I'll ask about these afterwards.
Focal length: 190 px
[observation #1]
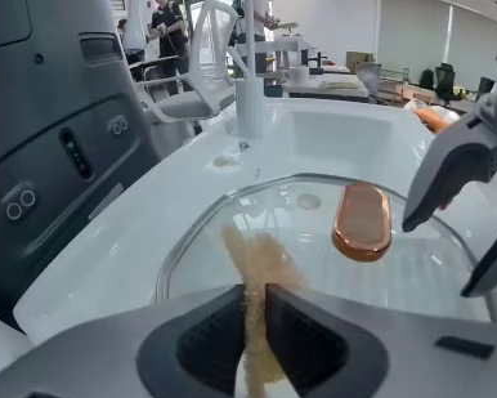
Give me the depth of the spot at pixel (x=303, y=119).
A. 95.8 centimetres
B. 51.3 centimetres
B
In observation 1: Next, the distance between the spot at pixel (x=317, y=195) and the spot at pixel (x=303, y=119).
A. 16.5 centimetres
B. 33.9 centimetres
B
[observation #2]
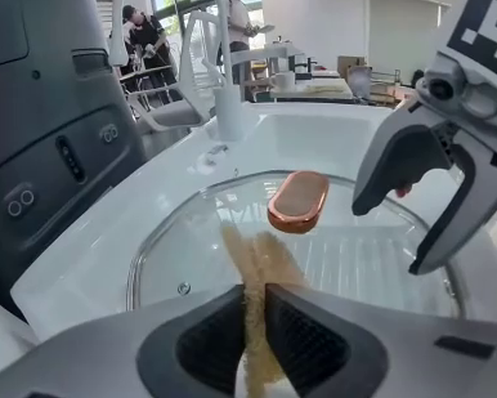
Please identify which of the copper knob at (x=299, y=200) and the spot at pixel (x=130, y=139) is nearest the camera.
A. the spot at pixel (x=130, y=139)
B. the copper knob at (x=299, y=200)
B
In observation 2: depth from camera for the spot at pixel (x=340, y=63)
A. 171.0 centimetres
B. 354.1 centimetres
B
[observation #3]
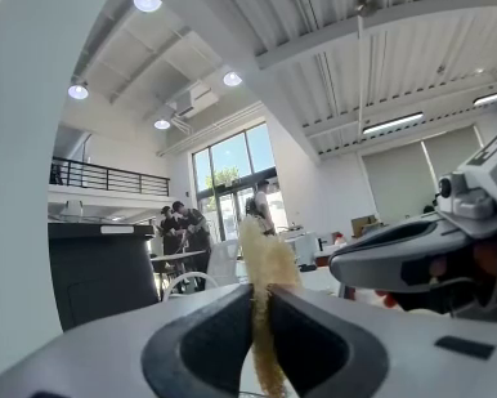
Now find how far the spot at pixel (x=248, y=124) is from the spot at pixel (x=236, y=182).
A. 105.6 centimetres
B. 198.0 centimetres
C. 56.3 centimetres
B
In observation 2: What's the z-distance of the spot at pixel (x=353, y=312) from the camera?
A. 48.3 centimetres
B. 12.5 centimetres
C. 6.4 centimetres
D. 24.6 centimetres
C
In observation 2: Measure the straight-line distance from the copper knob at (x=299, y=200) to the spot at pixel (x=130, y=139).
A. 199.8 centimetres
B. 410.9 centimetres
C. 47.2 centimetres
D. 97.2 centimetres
C
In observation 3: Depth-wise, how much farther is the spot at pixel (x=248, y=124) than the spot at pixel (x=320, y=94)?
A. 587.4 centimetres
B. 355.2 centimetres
B
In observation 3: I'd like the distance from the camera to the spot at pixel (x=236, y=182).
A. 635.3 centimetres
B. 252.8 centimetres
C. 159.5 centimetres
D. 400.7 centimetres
A
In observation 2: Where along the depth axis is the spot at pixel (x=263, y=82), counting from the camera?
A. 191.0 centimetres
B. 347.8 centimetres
A
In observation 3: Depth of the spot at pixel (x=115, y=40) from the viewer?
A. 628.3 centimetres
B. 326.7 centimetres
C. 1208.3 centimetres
B
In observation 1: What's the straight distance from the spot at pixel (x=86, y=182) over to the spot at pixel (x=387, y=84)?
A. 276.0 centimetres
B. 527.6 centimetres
B
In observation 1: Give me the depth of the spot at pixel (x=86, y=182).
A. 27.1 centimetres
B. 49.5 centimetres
A
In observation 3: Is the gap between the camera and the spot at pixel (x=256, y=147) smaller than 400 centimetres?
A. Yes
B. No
B
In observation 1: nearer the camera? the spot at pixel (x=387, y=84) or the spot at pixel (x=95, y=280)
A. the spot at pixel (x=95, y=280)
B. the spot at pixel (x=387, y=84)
A
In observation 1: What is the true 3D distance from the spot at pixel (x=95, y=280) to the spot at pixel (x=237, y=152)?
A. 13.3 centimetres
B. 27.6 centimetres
B
